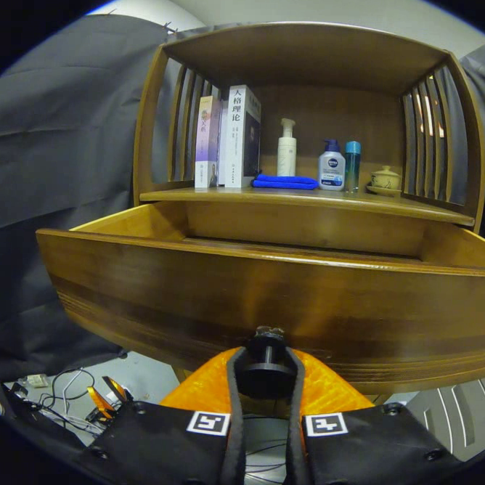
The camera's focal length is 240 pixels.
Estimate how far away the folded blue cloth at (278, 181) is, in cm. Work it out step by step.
Physical span ~ 13.6 cm
Edges: (253, 180), (318, 184)
Span in pixels = sqrt((318 - 253)**2 + (184 - 180)**2) = 65 px
Depth = focal length * physical span / span in pixels = 240 * 13.6 / 65 = 50.2 cm
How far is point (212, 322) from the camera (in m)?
0.147
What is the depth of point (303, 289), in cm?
12.6
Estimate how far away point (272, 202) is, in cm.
30.9
